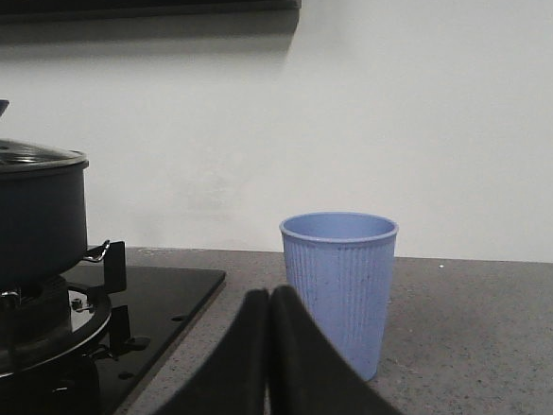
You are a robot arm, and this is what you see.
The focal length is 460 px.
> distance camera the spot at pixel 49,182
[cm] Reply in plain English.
From the lens, the spot at pixel 49,182 is about 33.6 centimeters away.
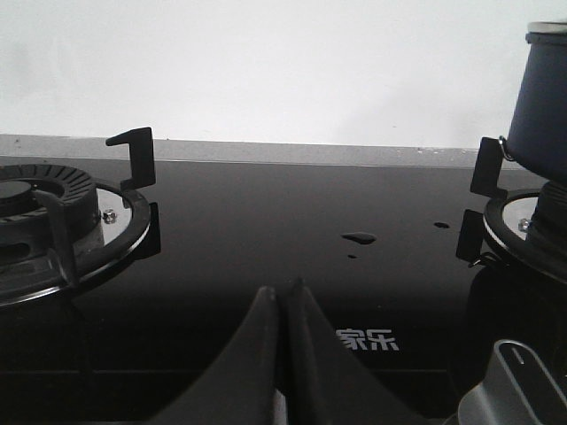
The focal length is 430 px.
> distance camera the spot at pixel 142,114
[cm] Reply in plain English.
From the lens, the spot at pixel 142,114 is about 52.9 centimeters away.
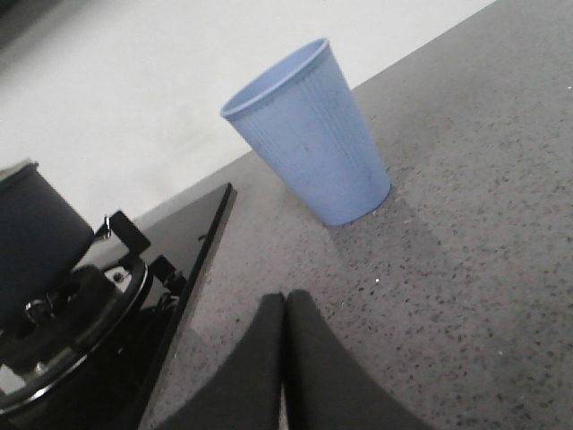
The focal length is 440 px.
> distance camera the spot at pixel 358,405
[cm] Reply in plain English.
From the lens, the spot at pixel 358,405 is about 6.6 centimeters away.
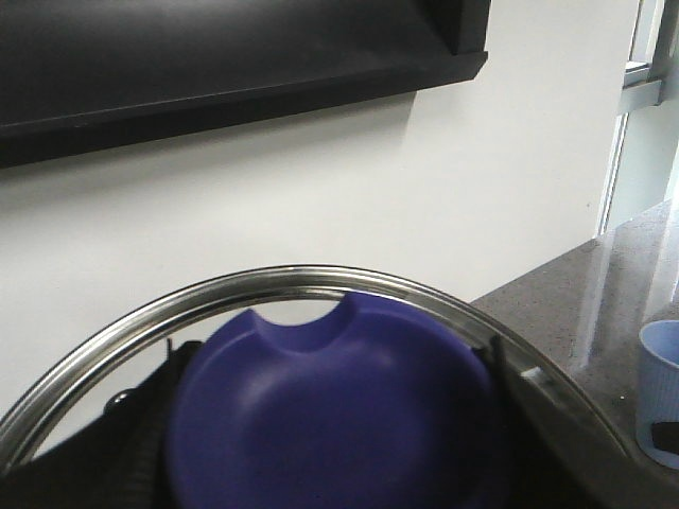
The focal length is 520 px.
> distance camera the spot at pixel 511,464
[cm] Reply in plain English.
From the lens, the spot at pixel 511,464 is about 8.5 centimeters away.
